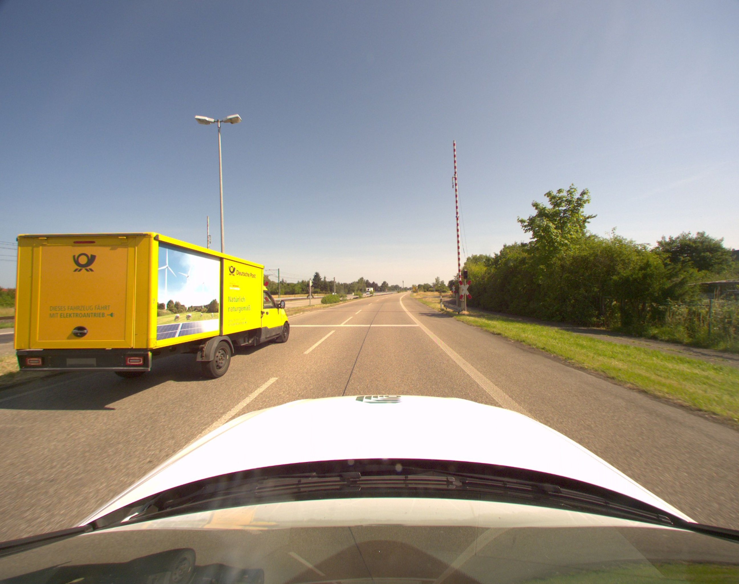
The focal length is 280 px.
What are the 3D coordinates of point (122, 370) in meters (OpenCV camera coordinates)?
(-3.21, 1.01, 3.52)

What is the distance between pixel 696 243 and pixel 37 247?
2429 inches

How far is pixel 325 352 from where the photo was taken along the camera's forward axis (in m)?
6.94

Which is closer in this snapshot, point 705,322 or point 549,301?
point 705,322

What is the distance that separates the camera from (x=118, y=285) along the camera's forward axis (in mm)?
3126

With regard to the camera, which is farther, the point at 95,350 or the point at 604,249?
the point at 604,249

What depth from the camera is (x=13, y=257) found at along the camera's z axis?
250 centimetres

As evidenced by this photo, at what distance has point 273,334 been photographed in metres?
7.62

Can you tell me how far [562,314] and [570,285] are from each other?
1.69 meters

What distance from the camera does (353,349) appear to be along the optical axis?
7414mm

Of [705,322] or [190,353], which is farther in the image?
[705,322]

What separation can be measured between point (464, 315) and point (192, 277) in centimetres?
1398

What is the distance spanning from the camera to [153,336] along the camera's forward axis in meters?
3.59

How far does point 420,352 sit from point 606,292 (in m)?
12.1

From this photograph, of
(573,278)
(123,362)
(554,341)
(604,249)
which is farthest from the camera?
(573,278)

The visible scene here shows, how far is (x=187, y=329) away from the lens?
4.16 meters

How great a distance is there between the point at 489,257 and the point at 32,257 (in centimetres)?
7777

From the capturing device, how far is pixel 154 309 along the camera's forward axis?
3640mm

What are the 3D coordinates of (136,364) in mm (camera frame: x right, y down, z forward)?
(-3187, 977, 3707)

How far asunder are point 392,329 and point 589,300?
10017 mm

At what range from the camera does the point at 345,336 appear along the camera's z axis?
945 centimetres

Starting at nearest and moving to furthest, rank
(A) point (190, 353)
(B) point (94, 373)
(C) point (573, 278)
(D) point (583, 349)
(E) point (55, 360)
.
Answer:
(E) point (55, 360) → (B) point (94, 373) → (A) point (190, 353) → (D) point (583, 349) → (C) point (573, 278)

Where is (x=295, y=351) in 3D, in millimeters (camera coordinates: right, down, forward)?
(-2021, 1551, 7076)
